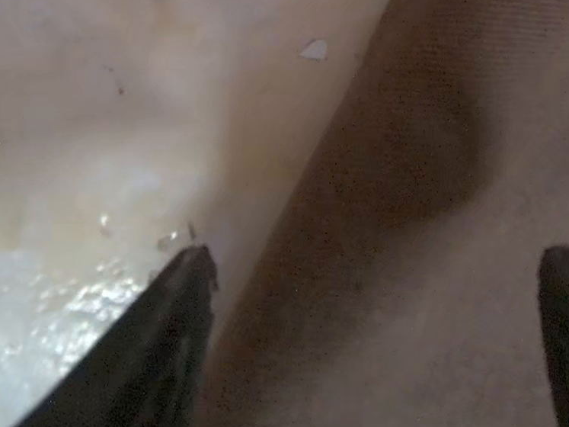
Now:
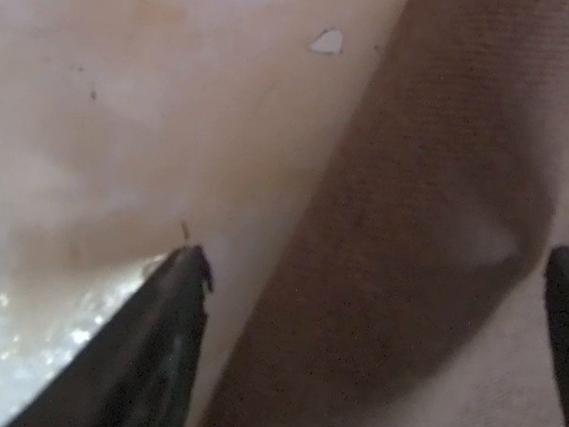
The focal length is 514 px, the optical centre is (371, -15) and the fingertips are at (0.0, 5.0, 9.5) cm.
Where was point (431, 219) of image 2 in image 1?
[397, 190]
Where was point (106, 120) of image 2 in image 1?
[131, 113]
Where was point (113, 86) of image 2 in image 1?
[138, 84]
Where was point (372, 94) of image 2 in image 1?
[351, 94]
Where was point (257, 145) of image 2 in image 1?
[255, 137]
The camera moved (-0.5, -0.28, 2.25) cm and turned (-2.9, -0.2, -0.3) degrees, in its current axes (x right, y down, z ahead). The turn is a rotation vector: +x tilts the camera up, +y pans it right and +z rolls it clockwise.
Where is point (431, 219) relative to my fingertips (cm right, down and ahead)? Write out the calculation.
Match in image 1: (397, 190)
Lens distortion: small
Without the rotation = (397, 190) rotated by (2.9, 0.2, 0.3) degrees = (397, 161)
Shift in y = 161 - 219 = -58 px
Pixels from centre = 161 - (-15) = 176 px
Depth = (focal length * move down - pixels from centre * move ahead) / shift = (514 * (-0.28) - 176 * 2.25) / (-58) = (-143.92 - 396) / (-58) = -539.92 / (-58) = 9.3 cm
Right of the camera ≈ 1.1 cm
Down from the camera ≈ 4.0 cm
From the fingertips = (right, down, depth) - fingertips = (1.1, 4.0, 9.3) - (0.0, 5.0, 9.5) = (1.1, -1.0, -0.2) cm
Is that point where the fingertips would close? maybe
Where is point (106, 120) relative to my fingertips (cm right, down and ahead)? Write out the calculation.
Match in image 1: (131, 113)
Lens distortion: small
Without the rotation = (131, 113) rotated by (2.9, 0.2, 0.3) degrees = (135, 84)
Shift in y = 84 - 120 = -36 px
Pixels from centre = 84 - (-15) = 99 px
Depth = (focal length * move down - pixels from centre * move ahead) / shift = (514 * (-0.28) - 99 * 2.25) / (-36) = (-143.92 - 222.75) / (-36) = -366.67 / (-36) = 10.2 cm
Right of the camera ≈ -5.3 cm
Down from the camera ≈ 2.5 cm
From the fingertips = (right, down, depth) - fingertips = (-5.3, 2.5, 10.2) - (0.0, 5.0, 9.5) = (-5.3, -2.5, 0.7) cm
Is that point where the fingertips would close? no
